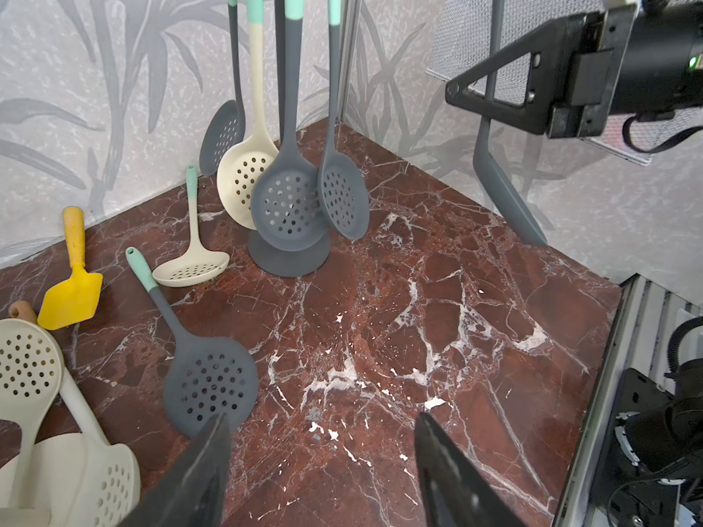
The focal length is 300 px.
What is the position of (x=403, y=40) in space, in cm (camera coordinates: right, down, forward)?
(10.7, -44.2, 63.7)

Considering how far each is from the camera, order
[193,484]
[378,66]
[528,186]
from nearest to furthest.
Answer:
1. [193,484]
2. [528,186]
3. [378,66]

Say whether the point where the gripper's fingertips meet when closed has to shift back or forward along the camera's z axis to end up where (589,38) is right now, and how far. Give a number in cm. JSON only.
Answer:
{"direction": "forward", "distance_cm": 10.7}

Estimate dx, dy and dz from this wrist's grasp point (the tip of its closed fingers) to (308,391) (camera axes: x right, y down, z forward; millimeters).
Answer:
(-46, 99, 270)

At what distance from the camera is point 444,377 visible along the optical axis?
409 millimetres

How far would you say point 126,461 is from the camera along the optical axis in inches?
9.78

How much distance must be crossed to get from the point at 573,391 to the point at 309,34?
76.7 cm

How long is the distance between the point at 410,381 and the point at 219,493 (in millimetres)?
349

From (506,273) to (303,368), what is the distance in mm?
384

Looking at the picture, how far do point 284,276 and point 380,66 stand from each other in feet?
1.763

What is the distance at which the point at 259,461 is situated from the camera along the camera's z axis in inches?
12.32

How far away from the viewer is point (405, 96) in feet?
2.278

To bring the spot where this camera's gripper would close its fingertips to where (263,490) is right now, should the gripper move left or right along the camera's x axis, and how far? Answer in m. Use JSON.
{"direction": "left", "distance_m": 0.083}

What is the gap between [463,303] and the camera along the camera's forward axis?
48.8 centimetres

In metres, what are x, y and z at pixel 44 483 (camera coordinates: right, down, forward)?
(-0.301, 0.202, 0.263)

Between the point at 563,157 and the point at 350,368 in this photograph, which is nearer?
the point at 350,368

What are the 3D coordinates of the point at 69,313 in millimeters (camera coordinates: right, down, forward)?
(-361, 60, 345)

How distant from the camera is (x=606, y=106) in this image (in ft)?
0.648

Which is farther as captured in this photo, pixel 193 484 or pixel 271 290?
pixel 271 290

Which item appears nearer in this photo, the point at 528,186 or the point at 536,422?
the point at 536,422

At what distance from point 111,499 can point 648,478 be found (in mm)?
566

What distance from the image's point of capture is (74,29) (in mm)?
347

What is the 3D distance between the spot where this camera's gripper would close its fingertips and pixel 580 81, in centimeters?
23.8

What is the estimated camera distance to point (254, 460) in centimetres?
31.3

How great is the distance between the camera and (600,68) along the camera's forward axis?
19.1cm

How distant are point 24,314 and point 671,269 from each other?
38.65 inches

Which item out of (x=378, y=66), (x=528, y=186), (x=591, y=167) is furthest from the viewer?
(x=378, y=66)
